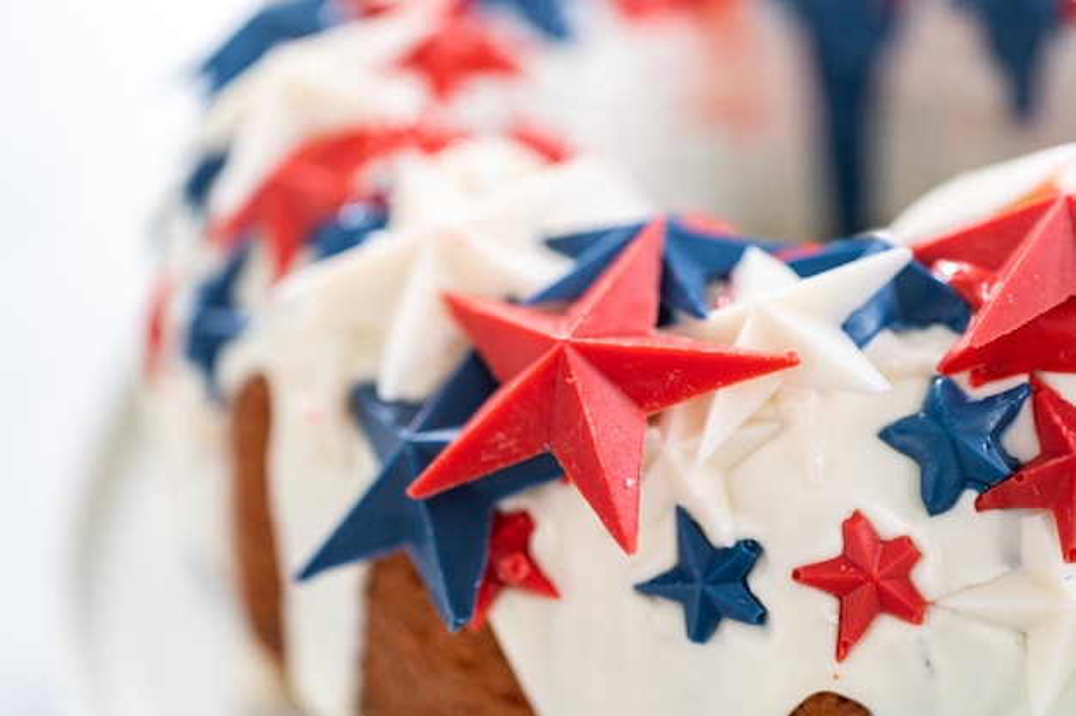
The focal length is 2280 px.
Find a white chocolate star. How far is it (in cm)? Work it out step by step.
Location: (793, 328)
Endpoints: (700, 445), (903, 248)
Apparent size = √((903 − 700)² + (445 − 248)²) = 283 px
Physical size ≈ 2.8 cm
Distance = focal length × physical size / apparent size = 2280 × 2.8 / 283 = 22.6 cm
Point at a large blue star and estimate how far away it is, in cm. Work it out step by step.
Location: (437, 517)
Endpoints: (444, 620), (471, 356)
Apparent size = √((471 − 444)² + (620 − 356)²) = 265 px
Physical size ≈ 2.7 cm
Distance = focal length × physical size / apparent size = 2280 × 2.7 / 265 = 23.2 cm
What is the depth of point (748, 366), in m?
0.22
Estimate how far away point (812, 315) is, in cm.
22.3
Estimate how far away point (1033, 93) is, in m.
0.30
